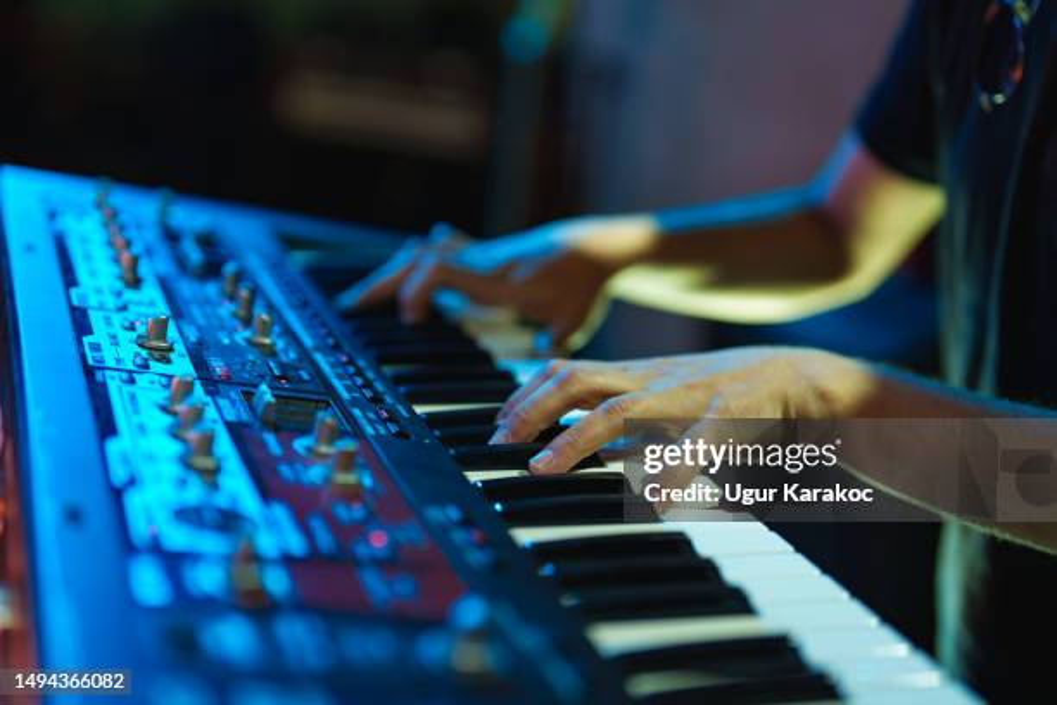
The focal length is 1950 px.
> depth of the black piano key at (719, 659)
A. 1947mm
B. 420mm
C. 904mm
C. 904mm
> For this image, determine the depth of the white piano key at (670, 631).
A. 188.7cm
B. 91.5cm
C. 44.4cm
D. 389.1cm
B. 91.5cm
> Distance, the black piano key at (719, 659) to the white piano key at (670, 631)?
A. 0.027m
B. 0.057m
A. 0.027m
